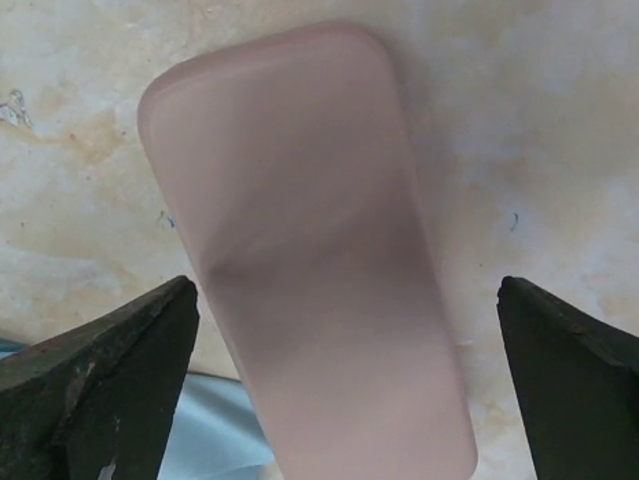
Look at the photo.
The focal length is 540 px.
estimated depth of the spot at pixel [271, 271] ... 158 mm
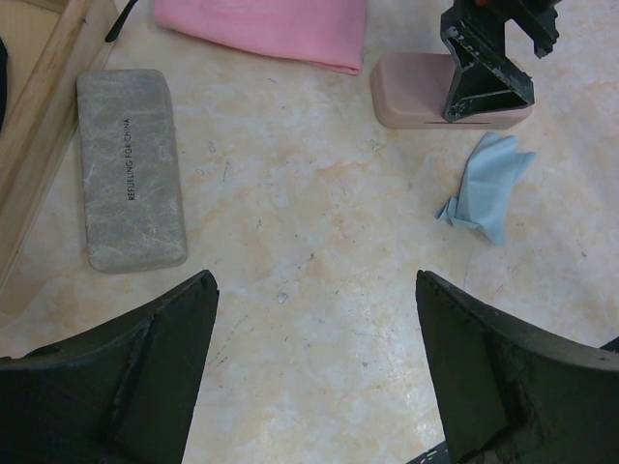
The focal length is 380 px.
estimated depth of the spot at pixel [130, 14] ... 349 mm
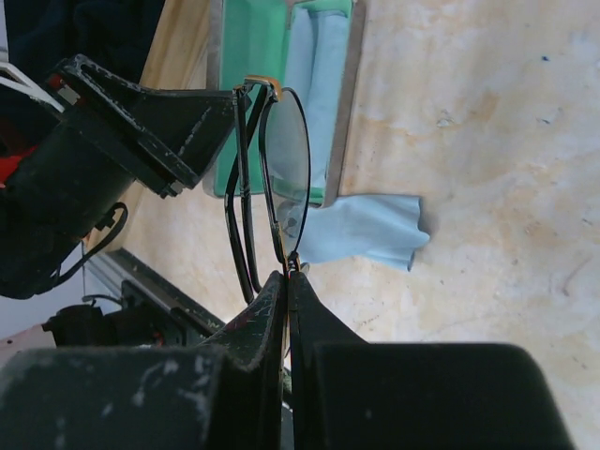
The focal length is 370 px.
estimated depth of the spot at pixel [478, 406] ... 31 mm
